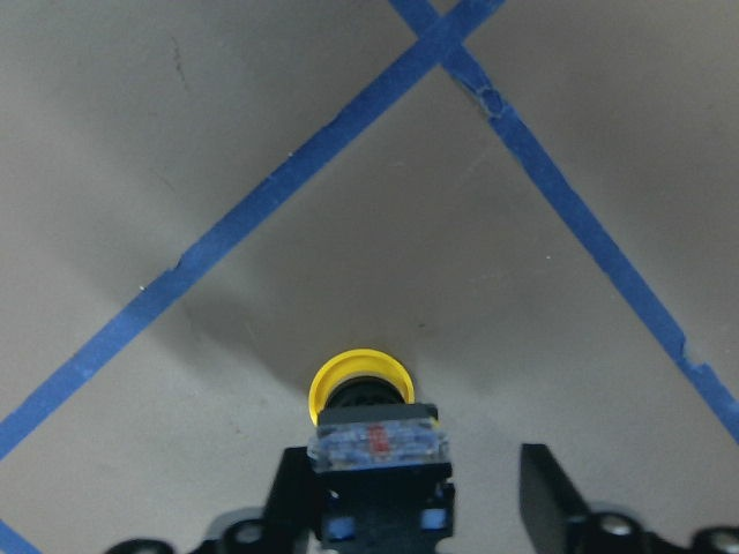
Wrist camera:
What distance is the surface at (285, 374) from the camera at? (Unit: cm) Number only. 19.7
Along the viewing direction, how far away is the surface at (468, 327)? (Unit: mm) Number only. 200
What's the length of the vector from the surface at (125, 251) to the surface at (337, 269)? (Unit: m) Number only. 0.073
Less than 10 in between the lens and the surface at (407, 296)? yes
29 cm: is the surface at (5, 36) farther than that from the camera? no
